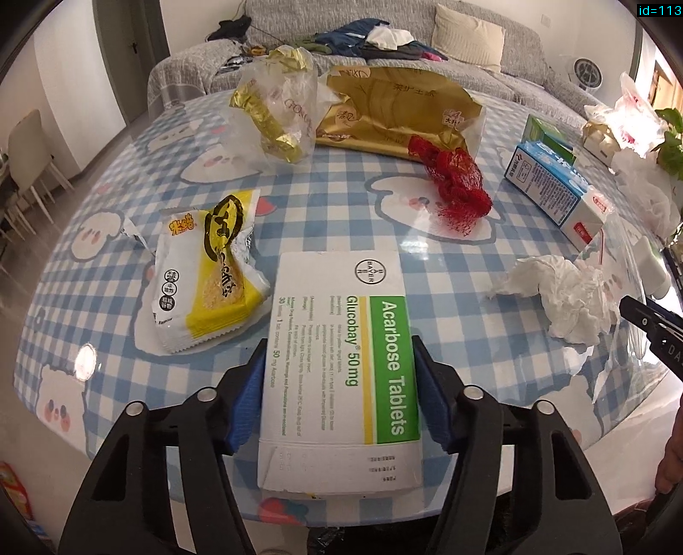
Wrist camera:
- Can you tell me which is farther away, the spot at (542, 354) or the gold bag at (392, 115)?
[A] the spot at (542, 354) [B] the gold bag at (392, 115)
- [B]
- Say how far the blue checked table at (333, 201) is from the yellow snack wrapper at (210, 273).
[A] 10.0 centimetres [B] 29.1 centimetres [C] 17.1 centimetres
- [A]
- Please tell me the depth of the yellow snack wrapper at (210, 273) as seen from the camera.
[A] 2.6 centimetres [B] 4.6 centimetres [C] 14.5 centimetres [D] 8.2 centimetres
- [C]
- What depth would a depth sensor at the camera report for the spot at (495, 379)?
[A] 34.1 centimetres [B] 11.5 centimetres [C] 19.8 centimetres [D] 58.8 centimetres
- [B]
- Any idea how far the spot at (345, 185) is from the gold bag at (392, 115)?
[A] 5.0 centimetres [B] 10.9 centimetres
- [B]
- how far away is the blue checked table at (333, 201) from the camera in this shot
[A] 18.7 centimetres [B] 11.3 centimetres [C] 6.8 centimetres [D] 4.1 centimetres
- [A]
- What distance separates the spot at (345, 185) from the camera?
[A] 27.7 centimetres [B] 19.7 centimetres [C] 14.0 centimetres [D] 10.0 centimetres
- [B]
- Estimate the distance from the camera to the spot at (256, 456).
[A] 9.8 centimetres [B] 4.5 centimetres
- [A]
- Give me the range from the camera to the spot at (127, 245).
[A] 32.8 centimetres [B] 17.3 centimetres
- [B]
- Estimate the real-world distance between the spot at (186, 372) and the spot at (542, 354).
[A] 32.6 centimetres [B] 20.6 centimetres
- [B]
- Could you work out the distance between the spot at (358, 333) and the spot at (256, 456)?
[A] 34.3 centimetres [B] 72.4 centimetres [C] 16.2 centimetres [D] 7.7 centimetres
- [D]
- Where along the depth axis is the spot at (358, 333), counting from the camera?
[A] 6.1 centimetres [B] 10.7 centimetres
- [B]
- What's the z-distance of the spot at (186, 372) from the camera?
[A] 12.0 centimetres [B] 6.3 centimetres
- [A]
